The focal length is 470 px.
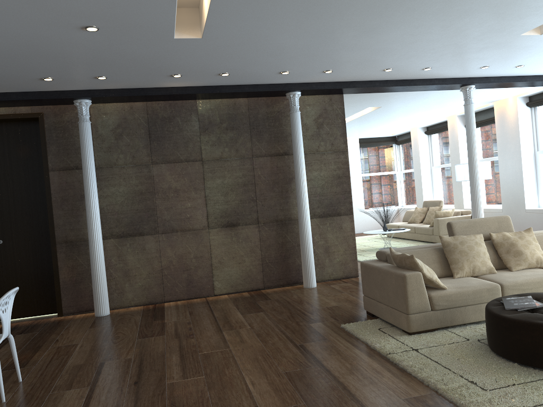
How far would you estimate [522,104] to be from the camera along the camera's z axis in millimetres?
9742

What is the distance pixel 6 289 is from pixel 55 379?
3.11 meters

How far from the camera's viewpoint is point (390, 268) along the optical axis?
15.1ft

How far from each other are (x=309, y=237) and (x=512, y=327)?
3.75 meters

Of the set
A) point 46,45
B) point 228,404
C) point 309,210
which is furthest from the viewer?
point 309,210

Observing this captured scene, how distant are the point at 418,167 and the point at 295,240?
7697 mm

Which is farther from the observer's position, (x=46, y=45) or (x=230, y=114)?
(x=230, y=114)

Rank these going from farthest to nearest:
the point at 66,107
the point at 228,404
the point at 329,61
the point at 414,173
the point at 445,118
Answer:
1. the point at 414,173
2. the point at 445,118
3. the point at 66,107
4. the point at 329,61
5. the point at 228,404

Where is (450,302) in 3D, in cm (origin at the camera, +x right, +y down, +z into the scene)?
(166, 92, 436)

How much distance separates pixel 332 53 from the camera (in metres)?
5.50

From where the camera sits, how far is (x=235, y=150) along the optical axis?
23.0 feet

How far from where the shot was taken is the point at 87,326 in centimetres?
580

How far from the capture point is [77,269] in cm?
651

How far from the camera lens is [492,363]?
348cm

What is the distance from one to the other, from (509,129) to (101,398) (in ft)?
31.4

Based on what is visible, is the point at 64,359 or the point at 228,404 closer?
the point at 228,404

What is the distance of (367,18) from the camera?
14.6 feet

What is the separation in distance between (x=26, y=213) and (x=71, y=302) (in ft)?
4.60

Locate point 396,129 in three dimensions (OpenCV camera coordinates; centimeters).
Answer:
(358, -212, 1350)

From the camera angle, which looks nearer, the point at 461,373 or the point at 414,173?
the point at 461,373

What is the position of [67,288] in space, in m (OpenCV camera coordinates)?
(-2.81, 1.17, 6.47)

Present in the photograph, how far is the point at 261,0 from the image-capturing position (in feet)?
12.6

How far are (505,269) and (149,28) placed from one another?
4372 mm
